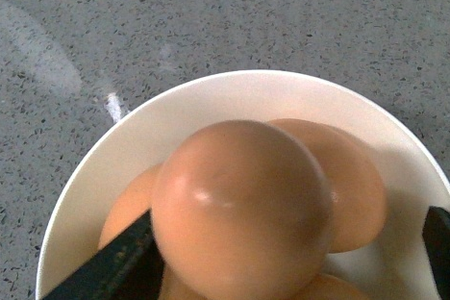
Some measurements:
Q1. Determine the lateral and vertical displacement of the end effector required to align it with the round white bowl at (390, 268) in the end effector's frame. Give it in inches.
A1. Right: 1.4 inches, down: 1.3 inches.

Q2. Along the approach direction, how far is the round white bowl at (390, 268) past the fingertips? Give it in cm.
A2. 1.1 centimeters.

